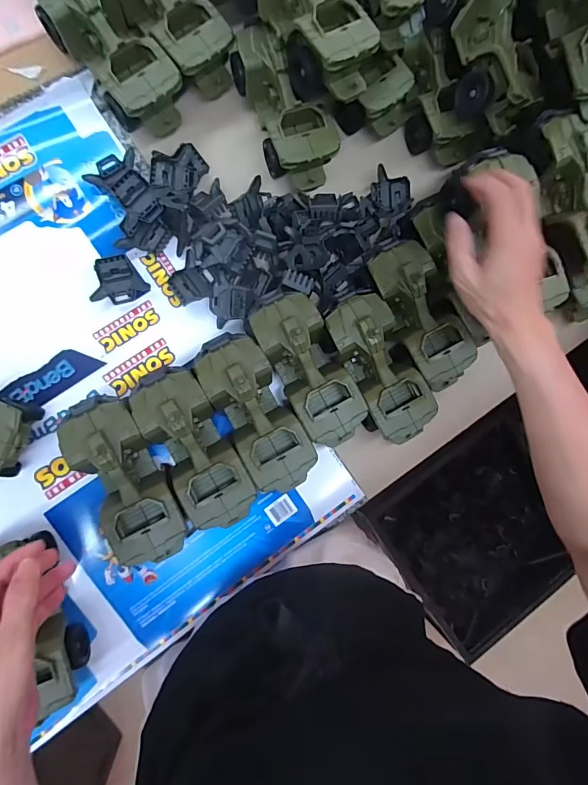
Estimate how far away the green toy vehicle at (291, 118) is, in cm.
51.2
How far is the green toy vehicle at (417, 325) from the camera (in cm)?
52.3
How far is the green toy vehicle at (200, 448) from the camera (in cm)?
48.4
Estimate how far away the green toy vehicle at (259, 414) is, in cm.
49.3
